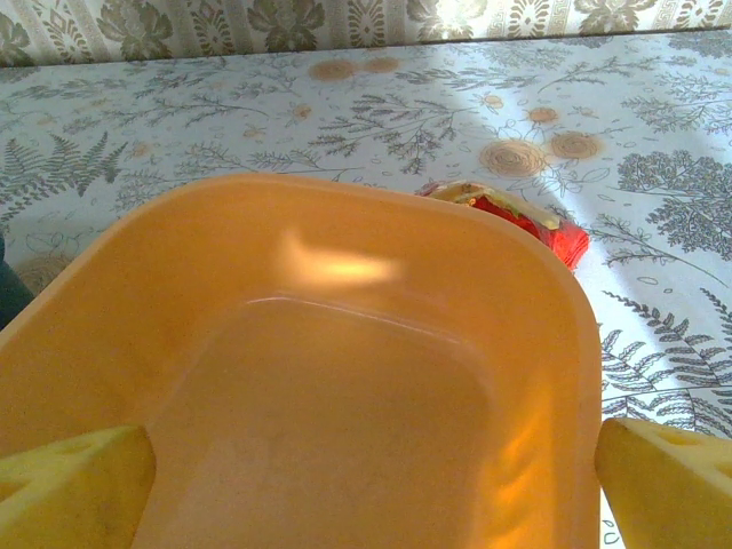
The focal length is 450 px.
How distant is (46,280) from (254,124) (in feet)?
0.551

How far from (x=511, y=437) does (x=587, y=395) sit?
5.1 cm

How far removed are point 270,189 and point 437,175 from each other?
0.426ft

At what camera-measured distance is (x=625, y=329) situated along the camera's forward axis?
0.626 ft

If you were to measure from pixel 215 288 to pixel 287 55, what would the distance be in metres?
0.284

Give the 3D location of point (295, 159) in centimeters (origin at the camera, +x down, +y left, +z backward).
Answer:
(-7.4, 4.8, -29.0)

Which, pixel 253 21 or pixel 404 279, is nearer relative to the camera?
pixel 404 279

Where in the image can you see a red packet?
[551, 236]

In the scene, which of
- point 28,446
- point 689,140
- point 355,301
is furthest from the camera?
point 689,140

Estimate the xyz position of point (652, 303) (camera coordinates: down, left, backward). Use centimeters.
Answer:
(1.3, -12.7, -19.9)

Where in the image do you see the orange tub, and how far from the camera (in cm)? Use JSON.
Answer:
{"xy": [343, 378], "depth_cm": 18.1}

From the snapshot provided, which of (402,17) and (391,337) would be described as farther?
(402,17)

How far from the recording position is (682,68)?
0.333 meters

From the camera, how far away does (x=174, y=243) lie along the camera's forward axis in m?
0.174

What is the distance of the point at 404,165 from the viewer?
10.94 inches

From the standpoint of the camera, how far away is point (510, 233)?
141mm

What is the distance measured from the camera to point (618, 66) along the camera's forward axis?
1.121ft

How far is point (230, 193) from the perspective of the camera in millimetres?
172

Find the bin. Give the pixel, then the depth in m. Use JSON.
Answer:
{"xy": [343, 192], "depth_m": 0.160}

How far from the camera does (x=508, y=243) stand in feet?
0.463
